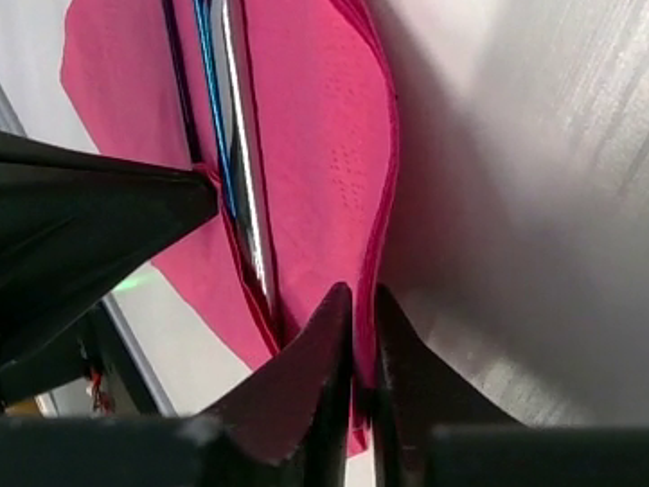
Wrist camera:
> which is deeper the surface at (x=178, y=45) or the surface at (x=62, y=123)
the surface at (x=62, y=123)
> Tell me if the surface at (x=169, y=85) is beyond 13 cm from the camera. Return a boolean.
true
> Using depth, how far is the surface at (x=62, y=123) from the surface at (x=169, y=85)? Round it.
~19 cm
